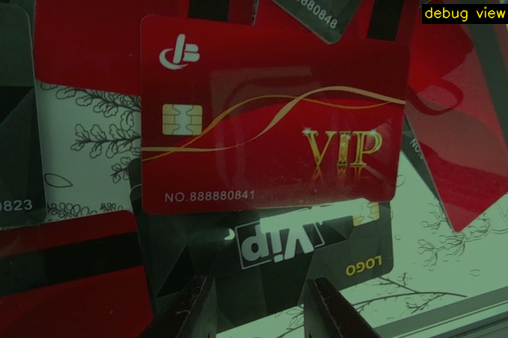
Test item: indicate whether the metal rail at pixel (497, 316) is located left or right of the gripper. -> right
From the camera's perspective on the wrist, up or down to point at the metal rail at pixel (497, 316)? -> down
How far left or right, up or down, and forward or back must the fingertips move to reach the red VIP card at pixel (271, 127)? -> right 0.003m, up 0.037m, forward 0.032m
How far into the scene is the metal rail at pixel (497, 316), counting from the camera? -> 0.159m
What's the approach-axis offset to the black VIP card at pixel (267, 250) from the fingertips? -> 0.022m
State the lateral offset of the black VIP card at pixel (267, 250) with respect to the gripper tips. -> right 0.002m
